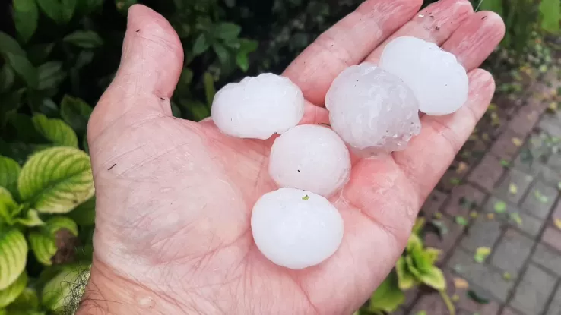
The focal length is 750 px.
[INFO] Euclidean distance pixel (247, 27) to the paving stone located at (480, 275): 0.7 m
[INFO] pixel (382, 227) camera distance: 1.1 m
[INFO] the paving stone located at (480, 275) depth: 1.6 m
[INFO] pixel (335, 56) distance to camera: 1.2 m
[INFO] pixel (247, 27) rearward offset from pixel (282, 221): 0.5 m
